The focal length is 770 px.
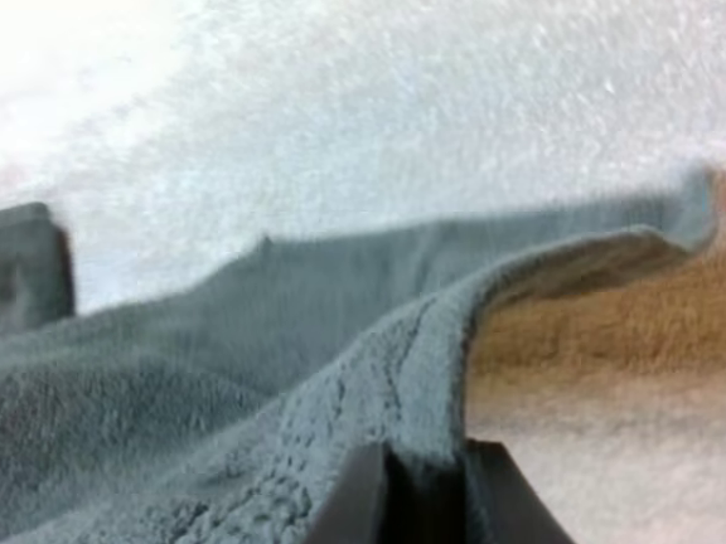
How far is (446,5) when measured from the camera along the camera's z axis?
0.410 meters

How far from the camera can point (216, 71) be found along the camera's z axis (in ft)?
1.704

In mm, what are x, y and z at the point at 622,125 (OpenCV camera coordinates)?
(119, -67, 351)

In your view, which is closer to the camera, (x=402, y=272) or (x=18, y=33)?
(x=402, y=272)

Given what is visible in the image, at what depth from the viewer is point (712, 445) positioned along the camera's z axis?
1.034 feet

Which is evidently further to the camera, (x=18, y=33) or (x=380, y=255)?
(x=18, y=33)

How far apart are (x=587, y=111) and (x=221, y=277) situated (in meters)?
0.242

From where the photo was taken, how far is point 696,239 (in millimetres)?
319

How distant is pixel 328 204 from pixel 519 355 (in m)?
0.151

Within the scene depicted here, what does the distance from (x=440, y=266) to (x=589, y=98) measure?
0.108 metres

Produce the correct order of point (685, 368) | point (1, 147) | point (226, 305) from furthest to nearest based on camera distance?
1. point (1, 147)
2. point (226, 305)
3. point (685, 368)

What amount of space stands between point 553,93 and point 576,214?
6.2 centimetres

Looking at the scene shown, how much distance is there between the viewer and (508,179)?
0.381m

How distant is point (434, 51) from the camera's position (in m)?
0.414

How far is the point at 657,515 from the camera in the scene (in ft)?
1.068

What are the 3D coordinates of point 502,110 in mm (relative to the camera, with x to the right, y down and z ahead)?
(70, -82, 388)

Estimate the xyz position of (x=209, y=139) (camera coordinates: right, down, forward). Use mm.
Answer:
(-102, -89, 519)

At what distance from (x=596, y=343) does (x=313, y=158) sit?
207 mm

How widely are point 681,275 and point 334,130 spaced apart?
218mm

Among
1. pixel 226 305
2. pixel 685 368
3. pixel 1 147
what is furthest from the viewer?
pixel 1 147

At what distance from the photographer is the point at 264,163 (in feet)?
1.599

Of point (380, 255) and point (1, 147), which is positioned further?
point (1, 147)

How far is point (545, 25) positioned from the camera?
37.7 cm
